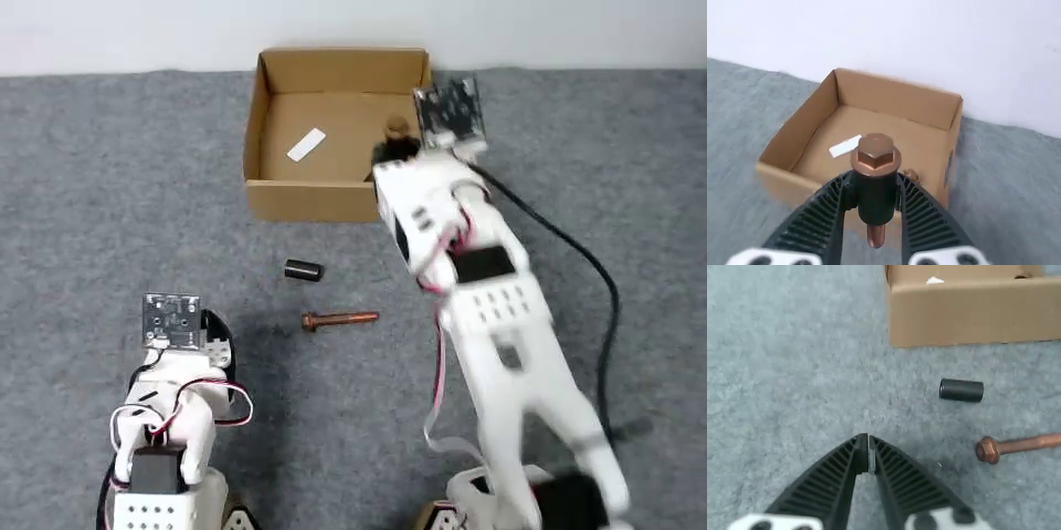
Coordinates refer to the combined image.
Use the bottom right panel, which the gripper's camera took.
Sanity check: how long is the loose sleeve @ (961, 389) really?
1.4 inches
0.3 inches of clearance, enough for the loose sleeve @ (961, 389)?
no
